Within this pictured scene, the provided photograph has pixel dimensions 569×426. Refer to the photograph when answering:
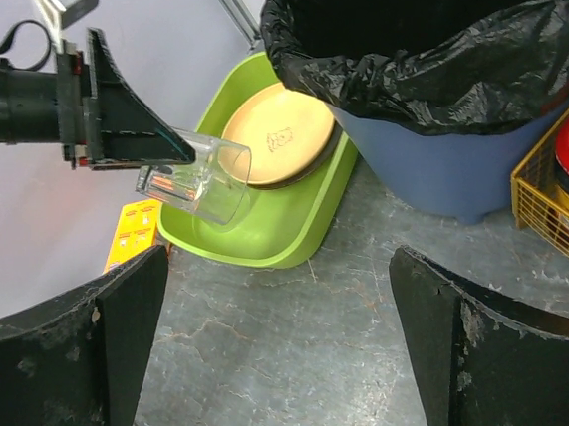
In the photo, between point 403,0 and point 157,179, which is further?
point 403,0

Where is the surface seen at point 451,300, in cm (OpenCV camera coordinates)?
(4.2, 2.2, 9.7)

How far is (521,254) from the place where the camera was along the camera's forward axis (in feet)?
1.315

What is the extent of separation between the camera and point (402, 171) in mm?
365

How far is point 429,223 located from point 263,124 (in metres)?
0.323

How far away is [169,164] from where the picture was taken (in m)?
0.330

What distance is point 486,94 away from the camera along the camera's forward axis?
0.716ft

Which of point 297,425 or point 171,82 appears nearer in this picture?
point 297,425

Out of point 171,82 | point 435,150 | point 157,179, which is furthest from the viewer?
point 171,82

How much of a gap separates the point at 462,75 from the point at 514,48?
27 mm

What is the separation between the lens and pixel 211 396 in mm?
501

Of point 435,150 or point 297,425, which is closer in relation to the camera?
point 435,150

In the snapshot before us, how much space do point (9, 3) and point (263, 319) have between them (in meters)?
0.588

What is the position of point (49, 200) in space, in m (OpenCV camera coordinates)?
(-0.417, -0.022, 0.684)

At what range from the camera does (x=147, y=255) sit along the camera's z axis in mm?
133

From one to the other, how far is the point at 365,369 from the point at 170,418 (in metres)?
0.275

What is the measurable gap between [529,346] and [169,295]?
0.602 metres

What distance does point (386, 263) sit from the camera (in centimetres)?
46.8

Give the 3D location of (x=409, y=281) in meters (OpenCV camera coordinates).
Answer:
(0.041, 0.022, 0.128)

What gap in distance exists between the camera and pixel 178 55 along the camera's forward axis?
77.9 centimetres

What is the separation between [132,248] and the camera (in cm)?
64.5

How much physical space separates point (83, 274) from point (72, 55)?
589 millimetres

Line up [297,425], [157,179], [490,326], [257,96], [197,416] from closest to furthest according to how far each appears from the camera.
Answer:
[490,326]
[157,179]
[297,425]
[197,416]
[257,96]
